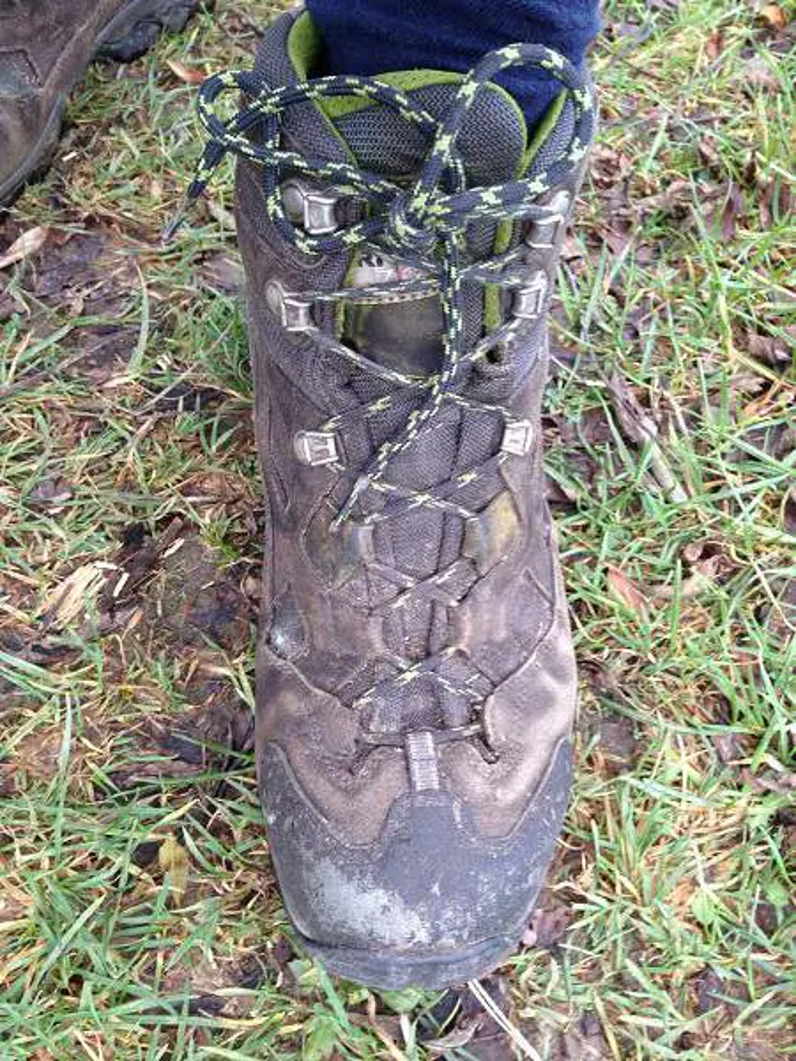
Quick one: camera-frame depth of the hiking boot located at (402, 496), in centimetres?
56.7 centimetres or so.
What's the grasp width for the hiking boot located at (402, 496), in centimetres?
Somewhere near 9.5 centimetres.
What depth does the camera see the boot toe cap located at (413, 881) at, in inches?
The camera is 21.7 inches from the boot toe cap located at (413, 881).
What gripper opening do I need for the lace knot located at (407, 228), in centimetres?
That'd be about 2.0 centimetres.
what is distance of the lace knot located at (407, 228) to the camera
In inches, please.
Around 19.5 inches.
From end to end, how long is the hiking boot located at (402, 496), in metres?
Maybe 0.312 metres.
